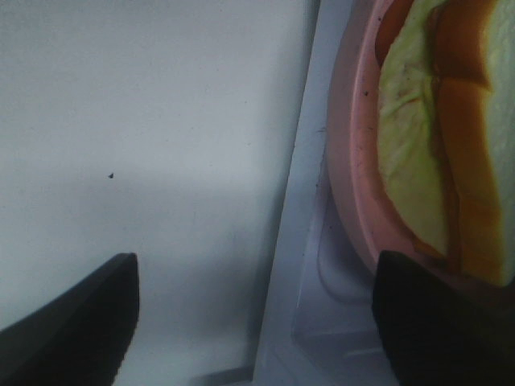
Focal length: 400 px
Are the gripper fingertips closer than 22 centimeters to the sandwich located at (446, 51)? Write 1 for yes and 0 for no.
1
